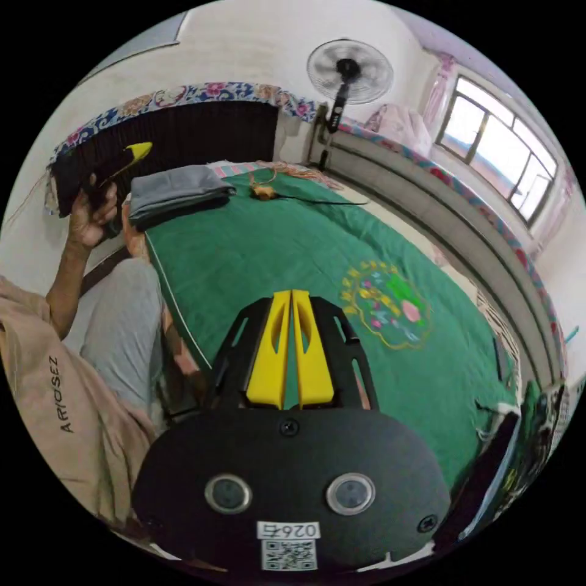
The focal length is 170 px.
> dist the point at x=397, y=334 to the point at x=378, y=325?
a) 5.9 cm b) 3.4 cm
a
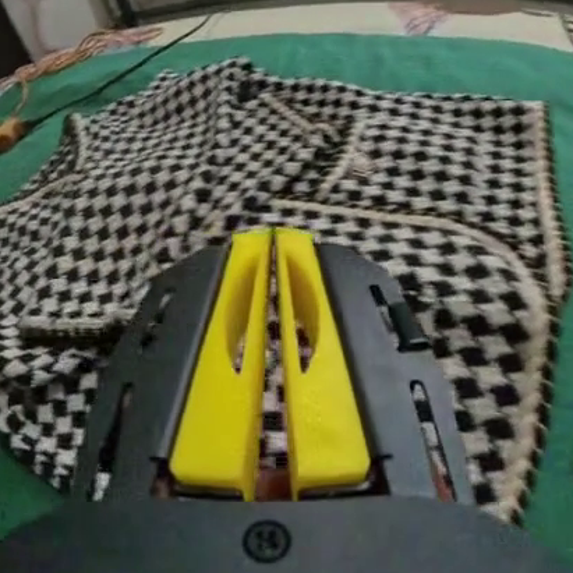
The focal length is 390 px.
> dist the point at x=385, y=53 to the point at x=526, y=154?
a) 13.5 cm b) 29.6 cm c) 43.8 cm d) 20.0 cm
b
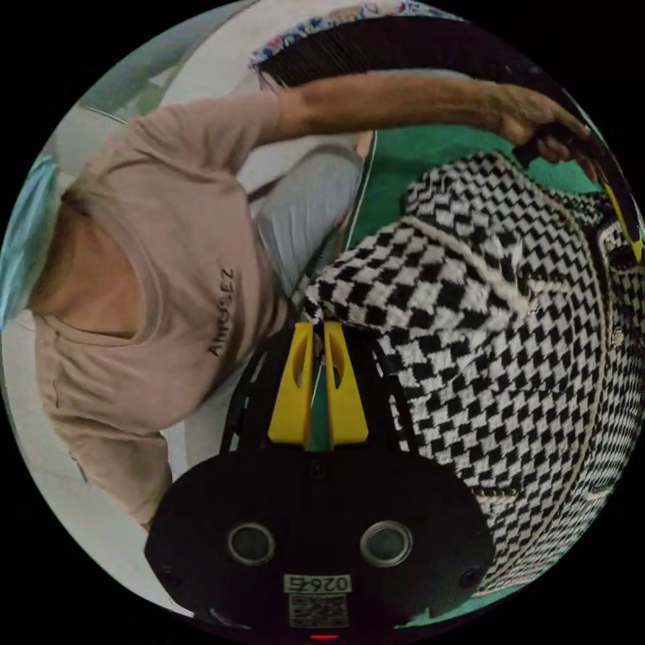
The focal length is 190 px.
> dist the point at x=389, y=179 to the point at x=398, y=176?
1.9 cm.
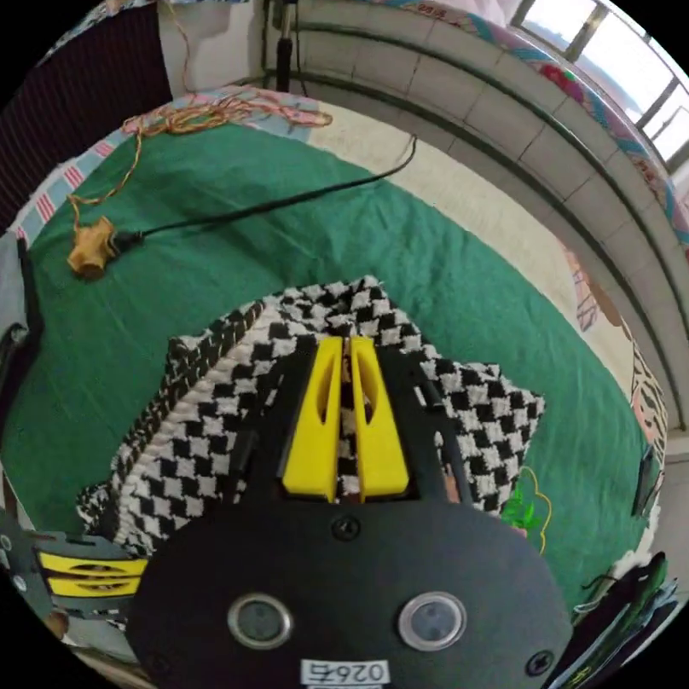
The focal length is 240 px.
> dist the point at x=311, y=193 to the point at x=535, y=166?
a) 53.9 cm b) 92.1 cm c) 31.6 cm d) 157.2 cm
b
